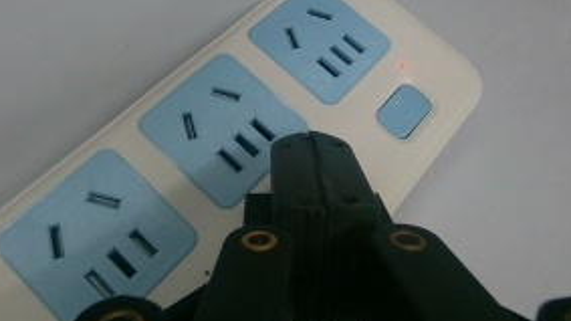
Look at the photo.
[request] Would a coin placed midway between the cream-white power strip and the small blue square button @ (x=404, y=112) be on the right of the small blue square button @ (x=404, y=112) in the photo?
[reply] No
[request] To put a marker next to the small blue square button @ (x=404, y=112) on the side nearest the cream-white power strip, should it go on the left or right of the small blue square button @ (x=404, y=112) in the photo?
[reply] Left
